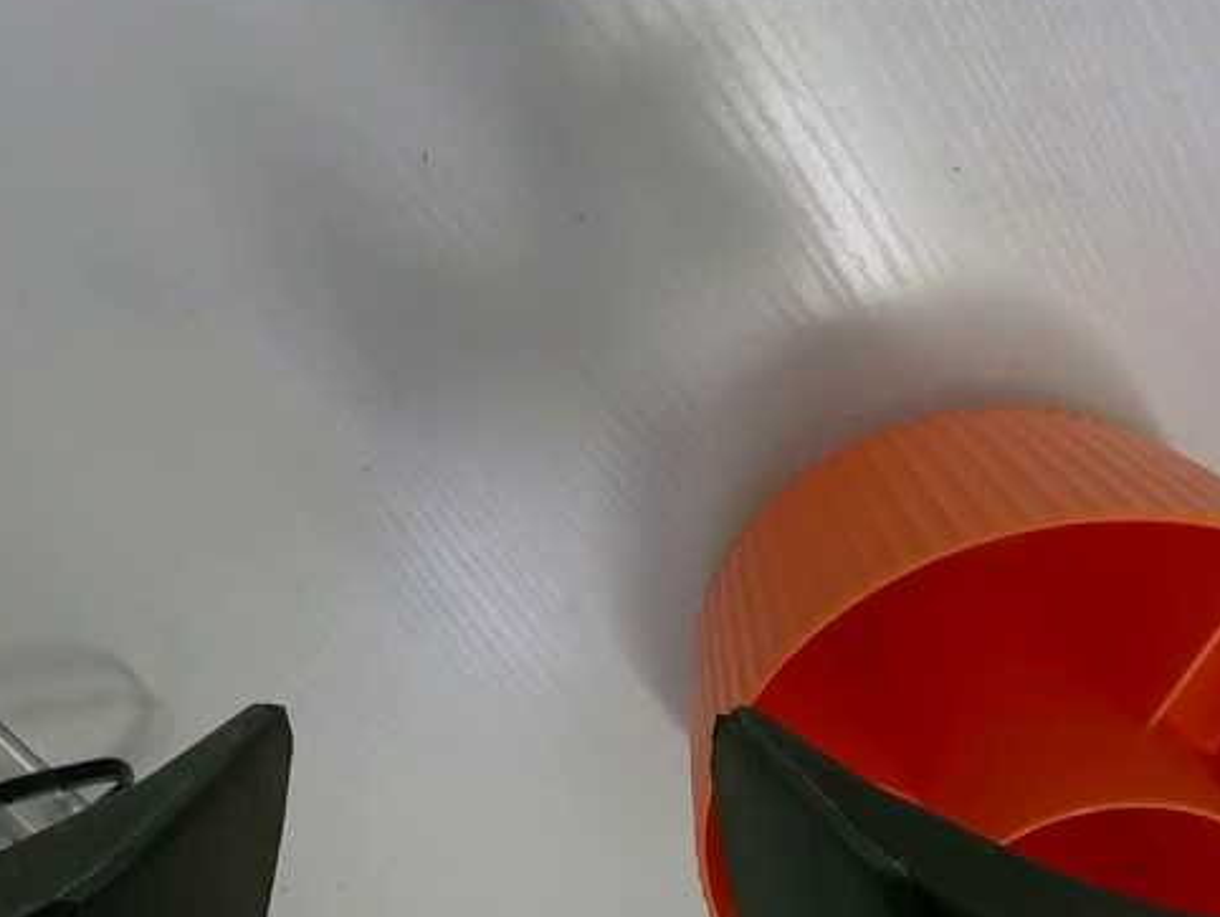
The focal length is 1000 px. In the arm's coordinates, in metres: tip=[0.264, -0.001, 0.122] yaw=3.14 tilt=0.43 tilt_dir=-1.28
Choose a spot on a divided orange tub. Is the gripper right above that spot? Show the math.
Divided orange tub: at (1018, 611)
Spot straight below the gripper: (569, 445)
Error right in the image ≈ 0.109 m
Error up in the image ≈ -0.022 m
Image right, in the arm's axes = (cos(yaw), sin(yaw)) = (cos(3.14), sin(3.14)) = (-1.000, 0.002)
Image up, in the arm's axes = (-sin(yaw), cos(yaw)) = (-0.002, -1.000)
Move = error right × image right + error up × image up = 0.109 × (-1.000, 0.002) + (-0.022) × (-0.002, -1.000) = (-0.109, 0.022) m
Goal = tip + move = (0.264, -0.001) + (-0.109, 0.022) = (0.155, 0.021) m
Distance to move = √((-0.109)² + 0.022²) = 0.111 m
Lined up (within 0.02 m)? 0.111 ≥ 0.02, so no
